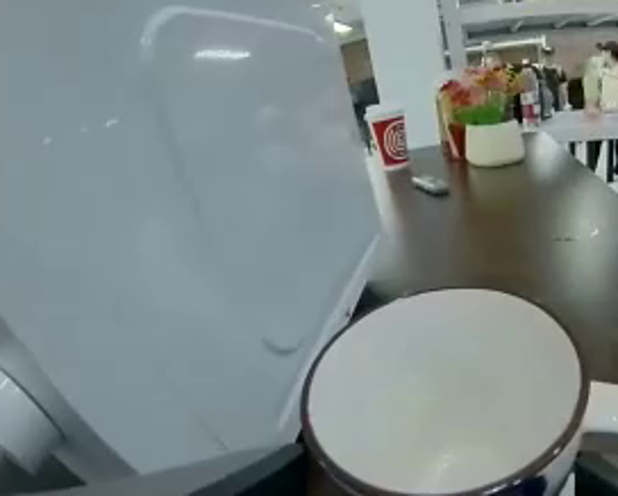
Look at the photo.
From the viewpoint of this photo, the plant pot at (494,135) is 54.8 centimeters away.
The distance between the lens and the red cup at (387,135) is 71.8 centimeters.
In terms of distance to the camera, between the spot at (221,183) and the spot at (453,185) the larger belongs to the spot at (453,185).
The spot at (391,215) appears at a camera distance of 45.6 centimeters.
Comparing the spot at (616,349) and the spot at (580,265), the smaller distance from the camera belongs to the spot at (616,349).
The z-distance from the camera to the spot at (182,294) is 13.1 centimeters.
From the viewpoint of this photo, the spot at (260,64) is 19.9 centimeters away.
